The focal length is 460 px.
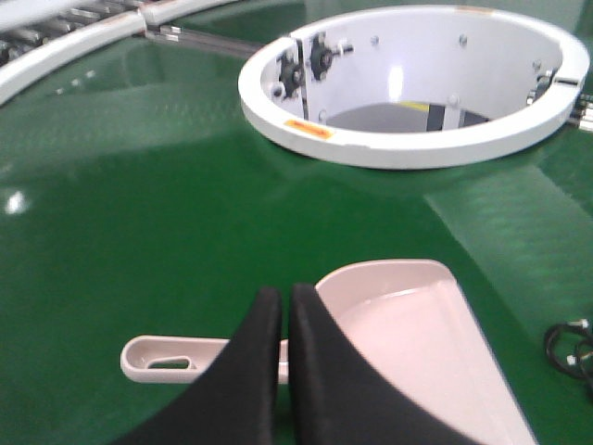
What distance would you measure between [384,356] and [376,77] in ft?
2.775

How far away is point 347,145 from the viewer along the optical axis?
61.1 centimetres

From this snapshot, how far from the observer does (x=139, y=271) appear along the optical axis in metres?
0.515

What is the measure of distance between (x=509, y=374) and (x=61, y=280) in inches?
18.08

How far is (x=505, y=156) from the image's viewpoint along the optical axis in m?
0.614

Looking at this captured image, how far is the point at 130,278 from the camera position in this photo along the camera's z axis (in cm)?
50.7

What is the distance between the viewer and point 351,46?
1065 millimetres

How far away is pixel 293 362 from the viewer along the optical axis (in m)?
0.098

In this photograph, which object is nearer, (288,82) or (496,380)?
(496,380)

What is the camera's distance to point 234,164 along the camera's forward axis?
668 mm

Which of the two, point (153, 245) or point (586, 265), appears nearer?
point (586, 265)

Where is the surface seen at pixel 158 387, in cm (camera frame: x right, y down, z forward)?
(-11.1, 16.2, 40.2)

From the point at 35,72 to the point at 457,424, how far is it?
1.048 metres

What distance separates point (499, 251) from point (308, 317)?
1.454ft

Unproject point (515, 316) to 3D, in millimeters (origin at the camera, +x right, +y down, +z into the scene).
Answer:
(210, 105, 422)

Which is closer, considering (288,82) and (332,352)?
(332,352)

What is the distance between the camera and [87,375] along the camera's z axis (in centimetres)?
41.7
